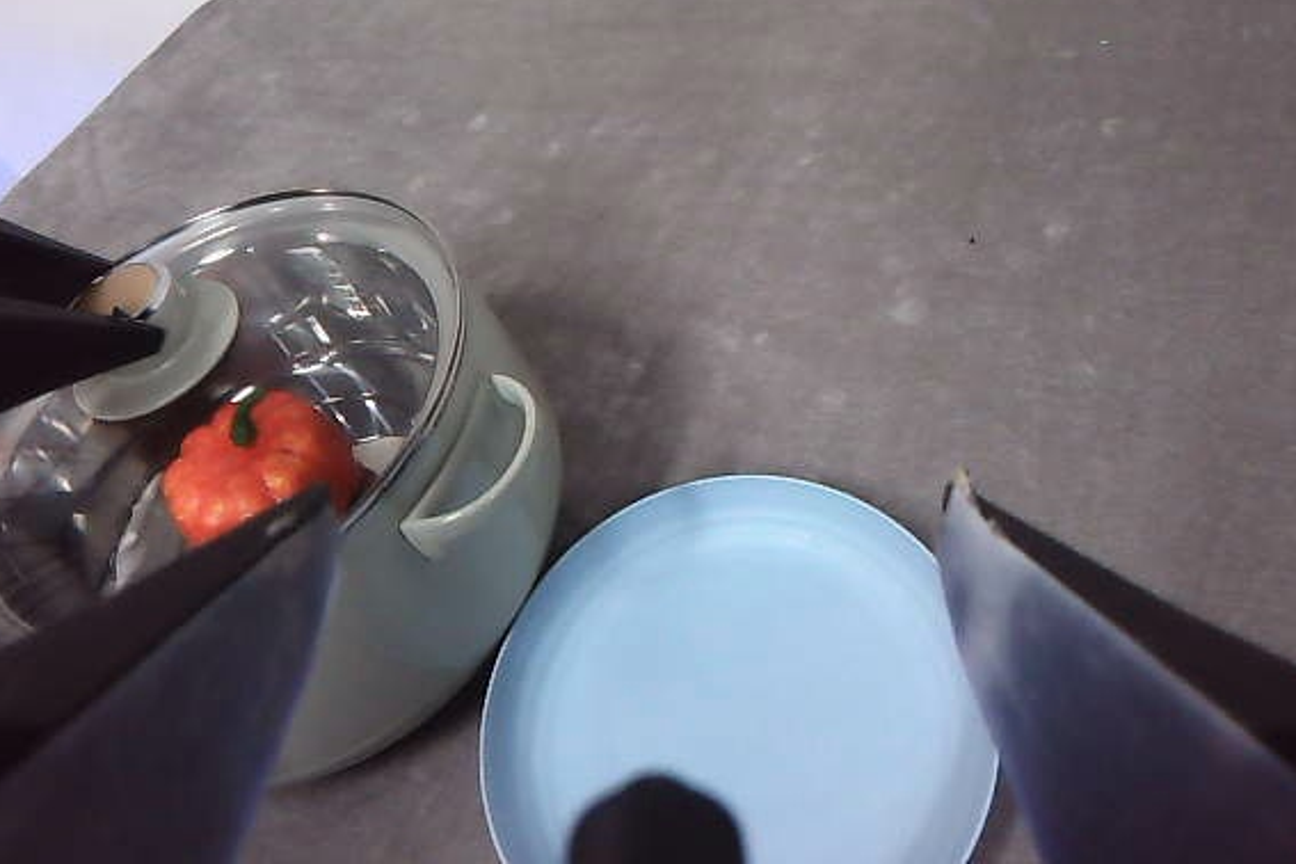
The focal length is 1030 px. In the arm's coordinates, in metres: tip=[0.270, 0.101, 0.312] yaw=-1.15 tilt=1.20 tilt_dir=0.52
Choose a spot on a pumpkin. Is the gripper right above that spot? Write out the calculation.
Pumpkin: pixel (257, 462)
Spot straight below the gripper: below the image
Offset right in the image ≈ -0.215 m
Offset up in the image ≈ 0.199 m
Image right, in the arm's axes = (cos(yaw), sin(yaw)) = (cos(-1.15), sin(-1.15)) = (0.408, -0.913)
Image up, in the arm's axes = (-sin(yaw), cos(yaw)) = (0.913, 0.408)
Move = offset right × image right + offset up × image up = -0.215 × (0.408, -0.913) + 0.199 × (0.913, 0.408) = (0.094, 0.277) m
Target = tip + move = (0.270, 0.101) + (0.094, 0.277) = (0.364, 0.378) m
Distance to move = √(0.094² + 0.277²) = 0.293 m
Lined up (within 0.02 m)? 0.293 ≥ 0.02, so no
